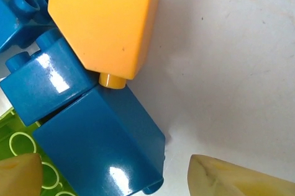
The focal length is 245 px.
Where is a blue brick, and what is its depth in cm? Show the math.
Location: (100, 146)
Opposite edges: (74, 103), (139, 190)
Apparent span = sqrt((139 - 74)^2 + (190 - 103)^2) = 109 px
Real span ≈ 3.9 cm
Depth = focal length * real span / apparent span = 245 * 3.9 / 109 = 8.8 cm
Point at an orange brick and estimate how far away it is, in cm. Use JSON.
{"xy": [100, 23], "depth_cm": 7.4}
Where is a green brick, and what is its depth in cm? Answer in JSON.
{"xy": [23, 144], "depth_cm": 10.7}
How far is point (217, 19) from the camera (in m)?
0.094
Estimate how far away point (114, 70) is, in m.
0.077
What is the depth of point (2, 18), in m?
0.081
